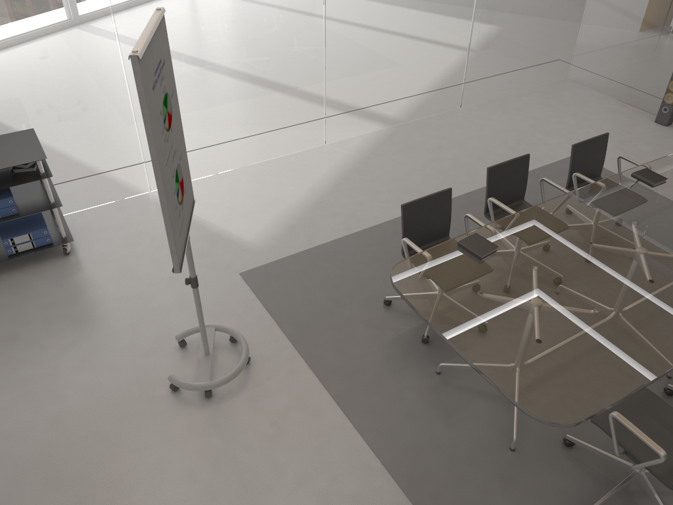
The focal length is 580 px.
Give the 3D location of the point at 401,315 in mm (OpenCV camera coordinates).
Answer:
(459, 446, 4095)

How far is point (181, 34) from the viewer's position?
4783 millimetres

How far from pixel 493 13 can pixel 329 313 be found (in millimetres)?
4251

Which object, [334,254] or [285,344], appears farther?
[334,254]

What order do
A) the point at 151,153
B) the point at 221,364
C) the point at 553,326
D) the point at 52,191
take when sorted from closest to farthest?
1. the point at 151,153
2. the point at 553,326
3. the point at 221,364
4. the point at 52,191

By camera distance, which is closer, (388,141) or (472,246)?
(472,246)

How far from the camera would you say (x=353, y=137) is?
6.31 m

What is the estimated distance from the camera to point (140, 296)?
4.23 m

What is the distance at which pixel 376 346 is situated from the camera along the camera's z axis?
12.7ft

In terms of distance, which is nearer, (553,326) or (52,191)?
(553,326)

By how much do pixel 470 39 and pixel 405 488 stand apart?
511cm

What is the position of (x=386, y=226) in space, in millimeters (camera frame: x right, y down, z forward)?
(429, -221, 4969)

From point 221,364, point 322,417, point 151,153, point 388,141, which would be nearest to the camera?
point 151,153

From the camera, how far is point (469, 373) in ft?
12.1

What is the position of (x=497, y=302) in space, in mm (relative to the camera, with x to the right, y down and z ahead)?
(866, 271, 3142)

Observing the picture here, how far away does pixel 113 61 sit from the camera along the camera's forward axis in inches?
182

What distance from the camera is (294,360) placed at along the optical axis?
12.3ft

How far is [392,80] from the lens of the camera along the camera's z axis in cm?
619

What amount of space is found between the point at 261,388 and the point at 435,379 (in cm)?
108

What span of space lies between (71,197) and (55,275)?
89 cm

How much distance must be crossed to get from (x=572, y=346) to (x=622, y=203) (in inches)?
60.5

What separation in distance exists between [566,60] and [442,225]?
15.6 ft

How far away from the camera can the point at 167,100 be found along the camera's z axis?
2.72m
